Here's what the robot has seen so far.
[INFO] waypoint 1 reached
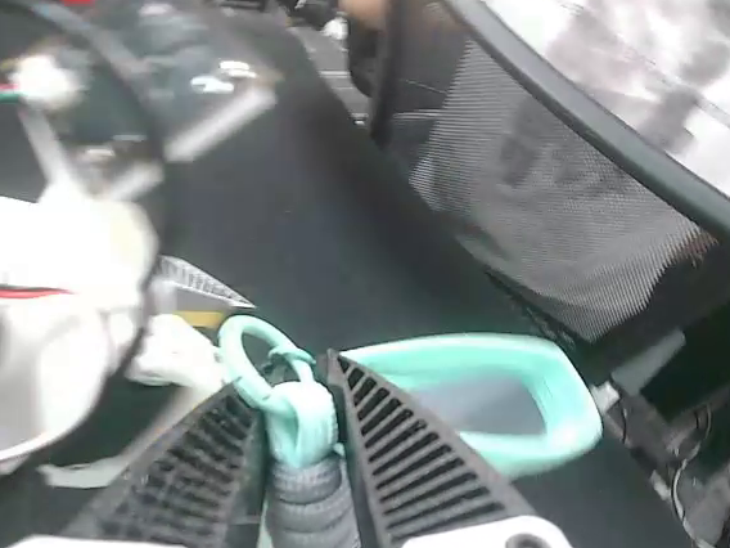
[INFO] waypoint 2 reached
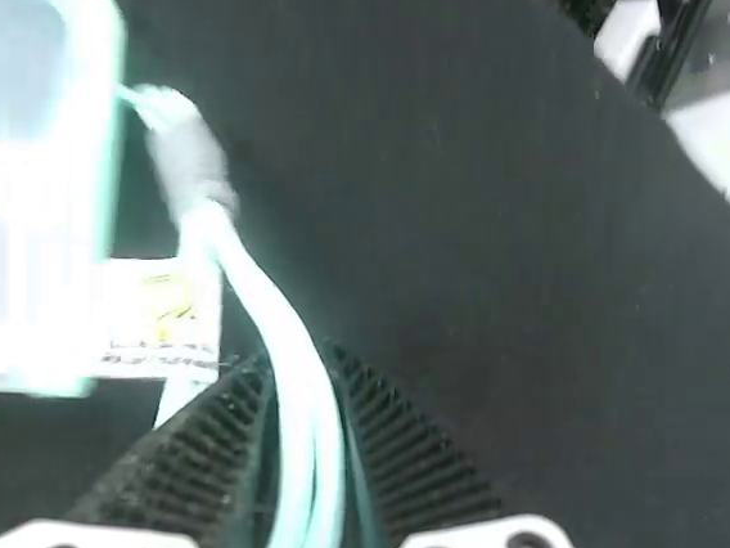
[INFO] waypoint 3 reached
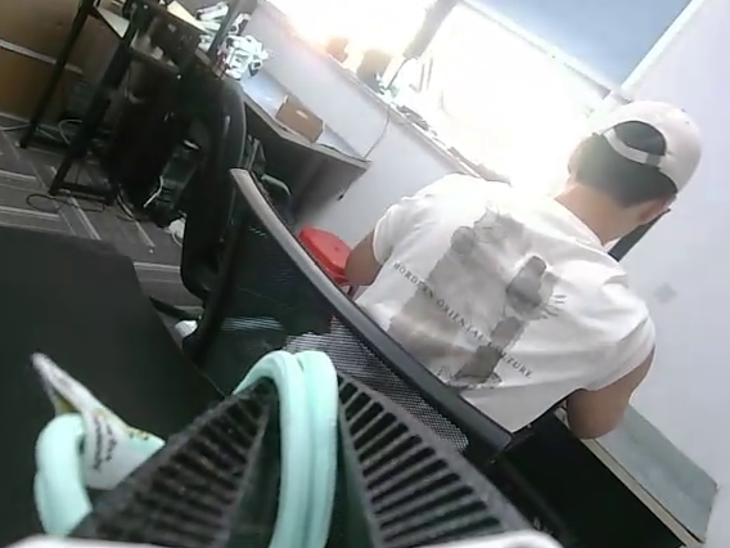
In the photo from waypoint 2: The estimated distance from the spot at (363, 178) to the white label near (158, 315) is 87 millimetres.
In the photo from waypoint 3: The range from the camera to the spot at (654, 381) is 1727 millimetres.
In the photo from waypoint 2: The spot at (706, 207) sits 267 millimetres from the camera.
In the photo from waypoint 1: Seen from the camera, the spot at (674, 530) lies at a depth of 457 millimetres.
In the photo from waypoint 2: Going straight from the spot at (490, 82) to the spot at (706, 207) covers 119 millimetres.
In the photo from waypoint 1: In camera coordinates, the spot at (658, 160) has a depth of 432 millimetres.
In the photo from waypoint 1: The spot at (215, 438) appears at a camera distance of 100 millimetres.
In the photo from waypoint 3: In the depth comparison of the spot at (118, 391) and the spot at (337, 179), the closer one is the spot at (118, 391).
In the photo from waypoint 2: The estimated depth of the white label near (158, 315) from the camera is 164 millimetres.
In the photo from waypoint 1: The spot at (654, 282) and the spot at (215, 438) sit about 516 millimetres from each other.
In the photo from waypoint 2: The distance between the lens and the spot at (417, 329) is 214 millimetres.
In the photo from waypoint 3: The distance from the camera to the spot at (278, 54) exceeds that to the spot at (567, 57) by 614 millimetres.
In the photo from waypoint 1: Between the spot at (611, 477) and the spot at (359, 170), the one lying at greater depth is the spot at (359, 170).
